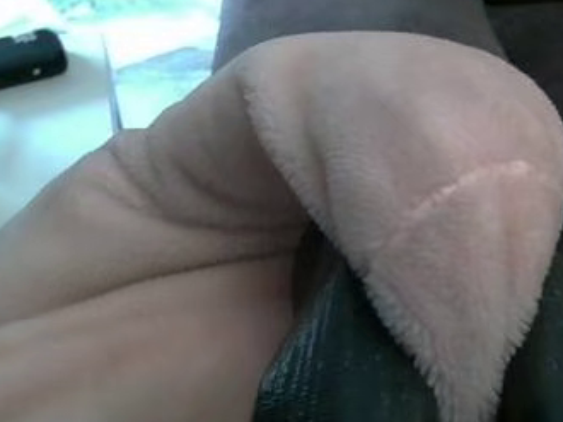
At what distance from the camera does the spot at pixel (207,416) appear?
103 millimeters
Report the depth value at the spot at pixel (96,180).
119 millimeters
What depth does the camera see the spot at pixel (266,82) at?
83 millimeters
